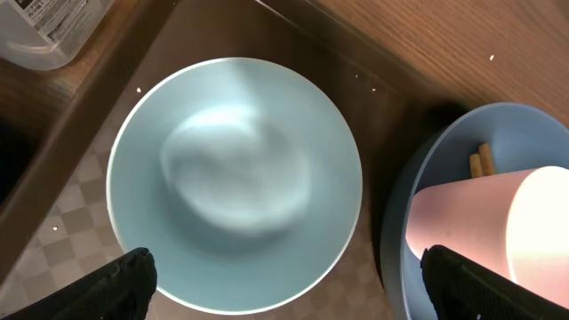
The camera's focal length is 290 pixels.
Input: How far ahead of the fingertips, along the gripper's axis, is the light blue cup at (234,179)? Reply in plain English.
Output: Only counting the approach direction, the light blue cup at (234,179) is forward of the fingertip plane by 0.082 metres.
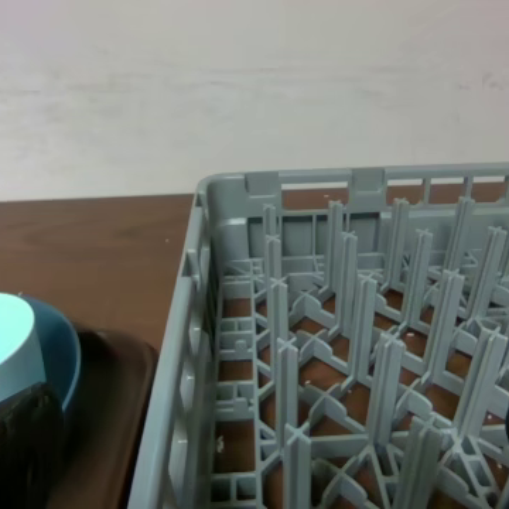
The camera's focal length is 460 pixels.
Input: How far ahead of the fingertips, along the gripper's axis, is the blue plate at (60,345)? Reply in plain English.
Output: Only counting the approach direction, the blue plate at (60,345) is forward of the fingertip plane by 0.176 metres.
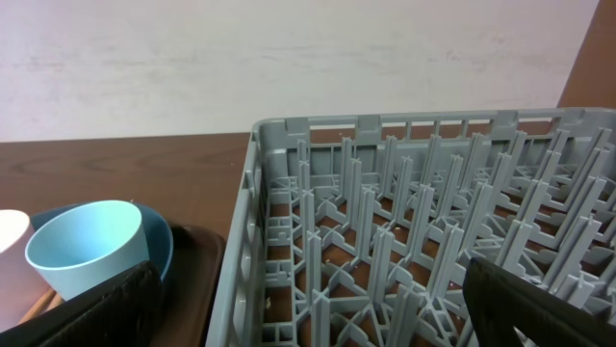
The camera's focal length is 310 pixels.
Input: How far ahead of the fingertips, along the gripper's axis, is the light blue cup at (89,244)? Reply in plain English.
Output: Only counting the approach direction, the light blue cup at (89,244) is forward of the fingertip plane by 0.145 metres.
